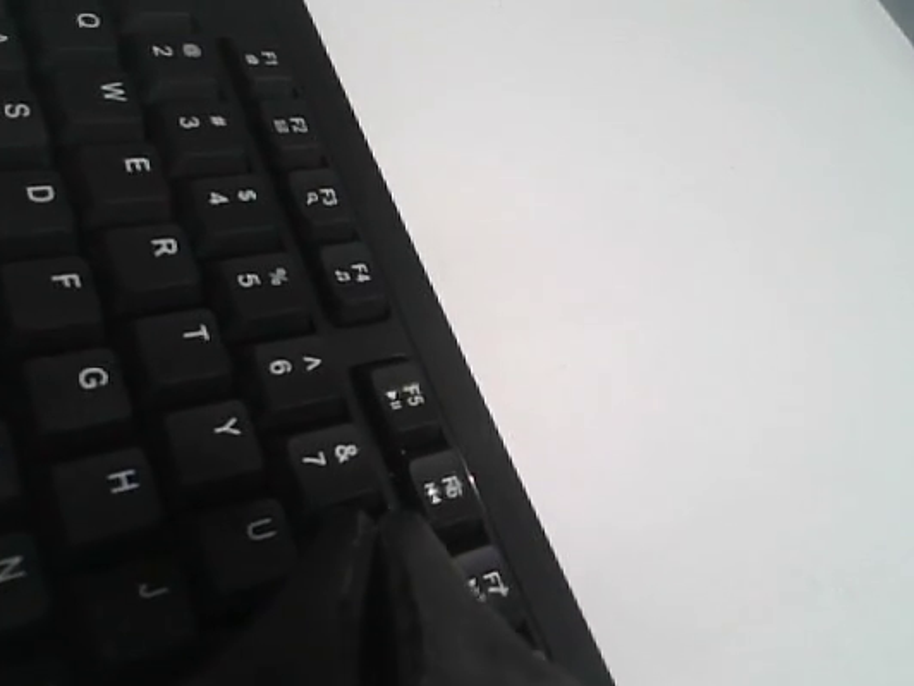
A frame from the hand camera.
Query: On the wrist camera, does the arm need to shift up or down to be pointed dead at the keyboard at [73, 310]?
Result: Up.
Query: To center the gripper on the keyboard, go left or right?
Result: Left.
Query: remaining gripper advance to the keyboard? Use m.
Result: 0.038 m.
